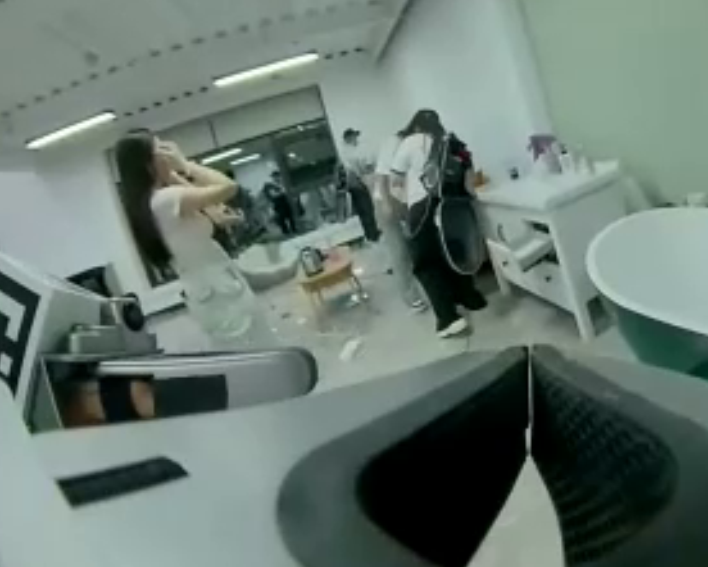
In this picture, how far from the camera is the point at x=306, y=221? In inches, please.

197.1 inches

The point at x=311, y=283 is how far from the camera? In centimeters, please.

334.1 centimeters

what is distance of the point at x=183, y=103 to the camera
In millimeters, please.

4688 millimeters

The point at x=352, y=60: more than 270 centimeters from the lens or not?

yes

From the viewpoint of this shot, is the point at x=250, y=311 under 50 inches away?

no

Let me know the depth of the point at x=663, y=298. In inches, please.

42.1 inches

